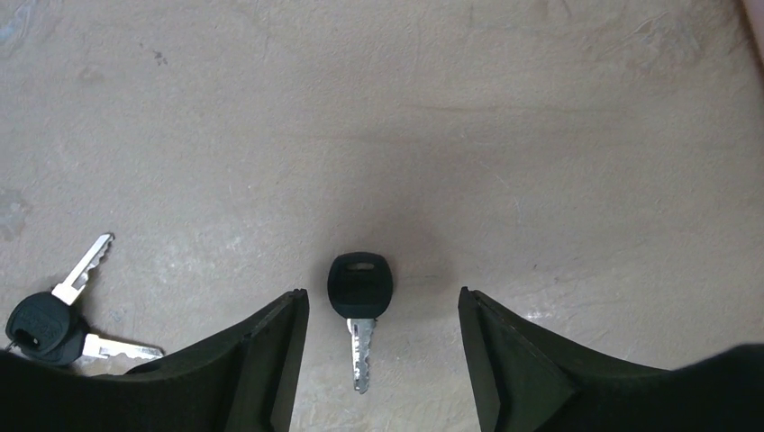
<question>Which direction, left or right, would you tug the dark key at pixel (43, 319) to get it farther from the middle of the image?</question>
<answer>left</answer>
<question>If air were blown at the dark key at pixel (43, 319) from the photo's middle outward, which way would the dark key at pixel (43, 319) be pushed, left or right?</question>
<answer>left</answer>
